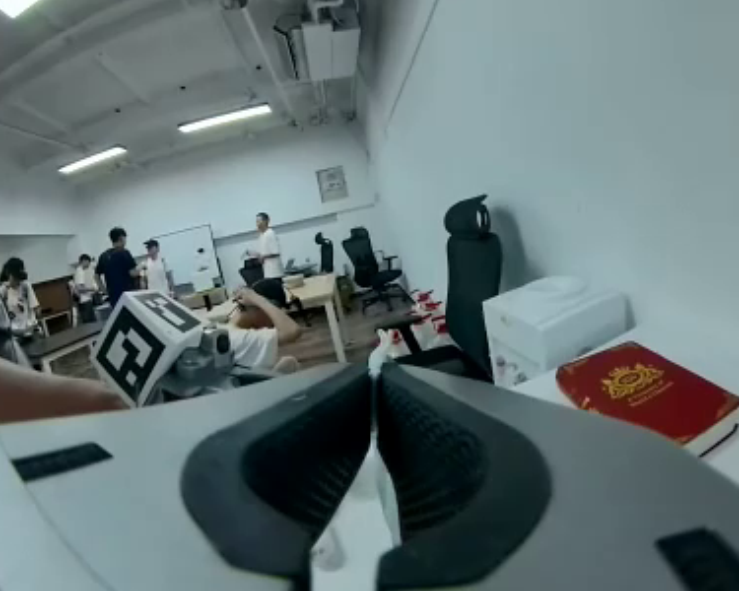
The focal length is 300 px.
[request] camera distance: pixel 249,243 less than pixel 580,300?
[reply] No
[request] What's the distance to pixel 253,83 from the camera position? Use a full sentence.
[reply] From the lens, pixel 253,83 is about 3.43 meters away.
[request] What's the depth to pixel 592,402? Use a full sentence.
[reply] The depth at pixel 592,402 is 0.41 meters.
[request] From where the camera is, is pixel 259,132 the more distant one compared to pixel 619,266?
[reply] Yes
[request] Depth reading at pixel 397,270? Use a full sentence.
[reply] Measured from the camera, pixel 397,270 is 4.33 meters away.
[request] Can you measure pixel 259,132 to pixel 253,83? Use a full sentence.
[reply] The distance of pixel 259,132 from pixel 253,83 is about 1.28 meters.
